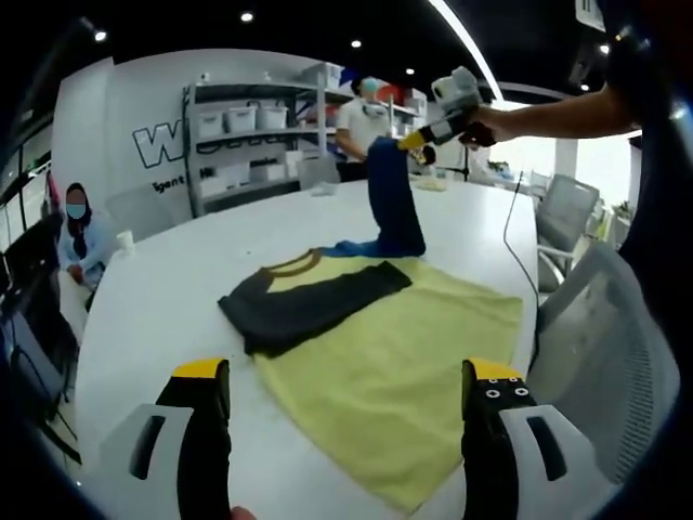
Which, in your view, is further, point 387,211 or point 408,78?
point 408,78

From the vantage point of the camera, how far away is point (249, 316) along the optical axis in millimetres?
296

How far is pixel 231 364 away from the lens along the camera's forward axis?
233mm

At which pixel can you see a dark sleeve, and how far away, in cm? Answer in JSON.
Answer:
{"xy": [309, 306], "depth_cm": 33.2}

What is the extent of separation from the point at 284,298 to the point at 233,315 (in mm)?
88

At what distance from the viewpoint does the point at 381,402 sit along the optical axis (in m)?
0.196

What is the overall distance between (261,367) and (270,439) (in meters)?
0.090

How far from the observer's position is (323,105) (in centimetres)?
223.7

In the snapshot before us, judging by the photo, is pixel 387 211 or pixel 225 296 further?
pixel 387 211

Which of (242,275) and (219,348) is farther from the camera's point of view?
(242,275)

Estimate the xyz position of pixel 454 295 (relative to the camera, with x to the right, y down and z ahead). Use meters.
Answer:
(0.171, 0.059, 0.351)

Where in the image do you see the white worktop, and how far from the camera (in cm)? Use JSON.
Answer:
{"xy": [194, 294], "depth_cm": 36.3}

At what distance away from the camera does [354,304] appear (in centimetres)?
33.3

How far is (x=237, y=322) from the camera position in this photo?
0.918ft

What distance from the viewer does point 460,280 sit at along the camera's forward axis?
393 millimetres

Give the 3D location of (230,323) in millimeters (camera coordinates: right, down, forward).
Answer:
(-180, 95, 300)

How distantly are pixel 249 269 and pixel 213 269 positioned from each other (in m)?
0.095

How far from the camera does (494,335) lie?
26.3 centimetres

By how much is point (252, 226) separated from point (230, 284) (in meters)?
0.356

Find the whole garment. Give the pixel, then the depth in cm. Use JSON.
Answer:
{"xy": [379, 364], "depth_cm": 24.1}
